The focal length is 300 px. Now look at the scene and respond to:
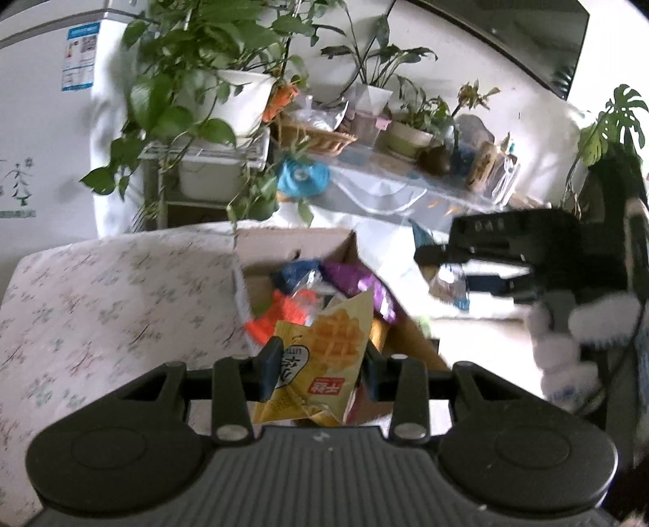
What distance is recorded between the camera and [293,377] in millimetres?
122

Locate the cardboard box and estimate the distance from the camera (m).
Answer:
(292, 243), 0.441 m

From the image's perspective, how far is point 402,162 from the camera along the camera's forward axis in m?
0.806

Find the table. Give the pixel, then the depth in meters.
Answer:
[101,292], 0.353 meters

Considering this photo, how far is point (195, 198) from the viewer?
73.7 cm

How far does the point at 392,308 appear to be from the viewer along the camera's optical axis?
38.6 centimetres

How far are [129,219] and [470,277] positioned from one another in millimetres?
670

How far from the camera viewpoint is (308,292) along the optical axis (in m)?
0.355

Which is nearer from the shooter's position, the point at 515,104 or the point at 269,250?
the point at 269,250

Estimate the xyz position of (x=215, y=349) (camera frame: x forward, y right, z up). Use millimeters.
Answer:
(340, -126, -92)

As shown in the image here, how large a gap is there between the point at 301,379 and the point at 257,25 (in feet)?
1.576

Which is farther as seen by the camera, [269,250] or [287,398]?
[269,250]

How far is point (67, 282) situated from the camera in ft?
1.133

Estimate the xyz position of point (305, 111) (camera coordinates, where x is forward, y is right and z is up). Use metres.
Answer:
(0.583, -0.032, 0.345)

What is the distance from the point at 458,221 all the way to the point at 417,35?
882 mm

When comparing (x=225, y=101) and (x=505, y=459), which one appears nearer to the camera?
(x=505, y=459)

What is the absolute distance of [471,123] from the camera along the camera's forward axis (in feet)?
2.767

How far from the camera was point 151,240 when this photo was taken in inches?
19.31

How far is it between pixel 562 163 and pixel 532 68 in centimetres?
52.0
